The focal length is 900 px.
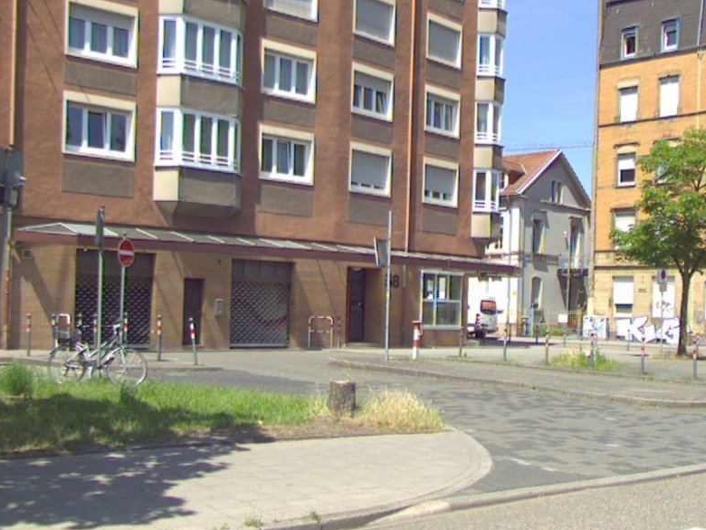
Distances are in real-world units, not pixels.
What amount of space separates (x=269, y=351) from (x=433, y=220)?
1047 centimetres

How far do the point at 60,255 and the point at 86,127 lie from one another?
19.4 feet

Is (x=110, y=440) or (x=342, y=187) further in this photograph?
(x=342, y=187)

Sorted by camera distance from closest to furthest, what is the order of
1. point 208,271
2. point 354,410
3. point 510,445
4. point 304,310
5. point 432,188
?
point 510,445 < point 354,410 < point 208,271 < point 304,310 < point 432,188

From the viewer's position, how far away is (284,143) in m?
30.5

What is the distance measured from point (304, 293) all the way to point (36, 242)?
9.15 metres

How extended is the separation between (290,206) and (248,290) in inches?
152

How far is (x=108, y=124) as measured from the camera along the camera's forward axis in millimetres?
26466

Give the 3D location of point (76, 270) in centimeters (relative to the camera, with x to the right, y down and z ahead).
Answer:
(-798, 16, 2604)

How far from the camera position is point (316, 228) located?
3067 centimetres

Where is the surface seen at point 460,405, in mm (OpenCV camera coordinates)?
(1735, 2180, 14391)

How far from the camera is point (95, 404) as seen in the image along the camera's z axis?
1119 cm

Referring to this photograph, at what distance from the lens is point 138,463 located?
7.83 meters

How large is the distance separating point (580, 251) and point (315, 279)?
32.8 meters

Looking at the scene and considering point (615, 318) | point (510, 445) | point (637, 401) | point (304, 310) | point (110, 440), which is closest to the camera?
point (110, 440)

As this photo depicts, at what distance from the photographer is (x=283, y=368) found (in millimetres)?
20951

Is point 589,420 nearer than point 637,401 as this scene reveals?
Yes

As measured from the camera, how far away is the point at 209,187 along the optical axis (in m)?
27.6

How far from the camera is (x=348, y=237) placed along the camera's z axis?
31.6 meters

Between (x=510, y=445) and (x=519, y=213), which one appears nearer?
(x=510, y=445)

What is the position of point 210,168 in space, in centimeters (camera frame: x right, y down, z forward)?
(-435, -282, 2765)

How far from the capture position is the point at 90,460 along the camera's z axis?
7809 millimetres

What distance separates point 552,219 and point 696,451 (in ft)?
156
